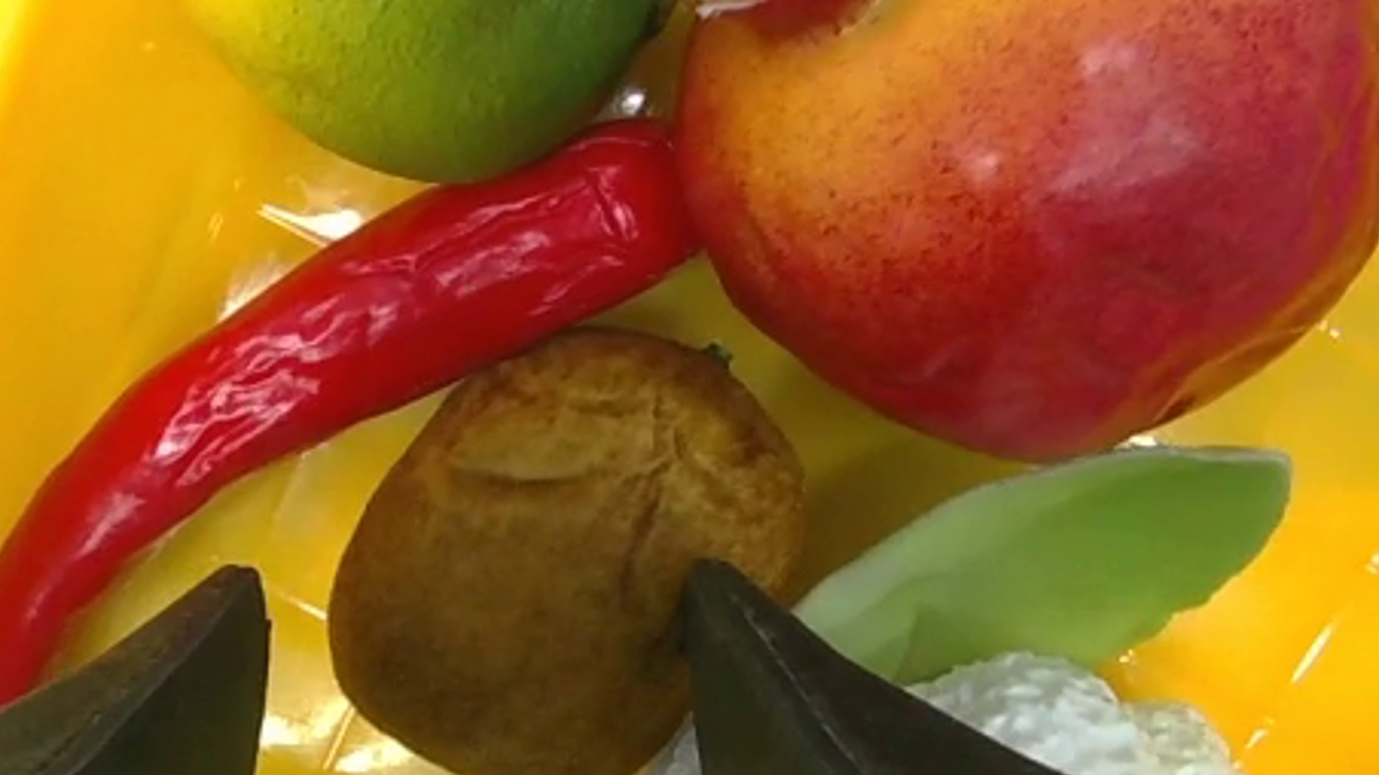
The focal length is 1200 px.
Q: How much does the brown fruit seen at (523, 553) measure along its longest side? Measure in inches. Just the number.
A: 2.6
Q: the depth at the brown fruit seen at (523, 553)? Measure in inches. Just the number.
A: 5.8
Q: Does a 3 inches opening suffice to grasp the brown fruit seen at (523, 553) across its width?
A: Yes
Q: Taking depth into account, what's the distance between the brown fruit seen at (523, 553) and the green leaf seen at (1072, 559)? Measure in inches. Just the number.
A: 2.7
